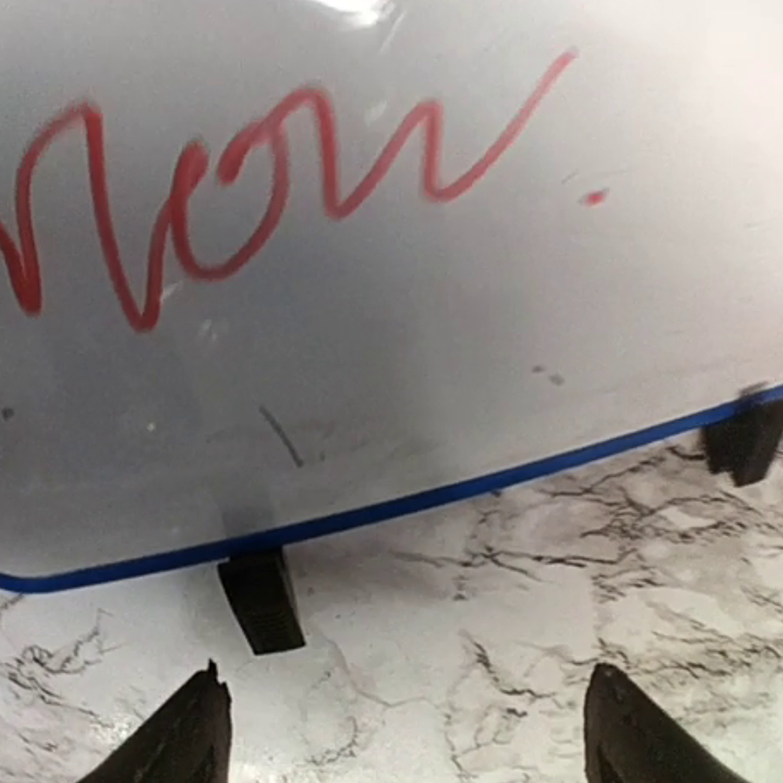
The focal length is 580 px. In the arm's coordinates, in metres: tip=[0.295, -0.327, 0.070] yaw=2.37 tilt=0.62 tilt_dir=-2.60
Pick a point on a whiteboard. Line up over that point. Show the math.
Whiteboard: at (227, 263)
Spot straight below the gripper: (368, 630)
Error right in the picture ≈ -0.030 m
Error up in the picture ≈ 0.073 m
Picture right, in the arm's axes = (cos(yaw), sin(yaw)) = (cos(2.37), sin(2.37)) = (-0.717, 0.697)
Picture up, in the arm's axes = (-sin(yaw), cos(yaw)) = (-0.697, -0.717)
Move = error right * picture right + error up * picture up = -0.030 * (-0.717, 0.697) + 0.073 * (-0.697, -0.717) = (-0.029, -0.073) m
Target = tip + move = (0.295, -0.327) + (-0.029, -0.073) = (0.266, -0.400) m
Distance to move = sqrt((-0.029)^2 + (-0.073)^2) = 0.079 m
Lined up before the move (within 0.02 m)? 0.079 >= 0.02, so no
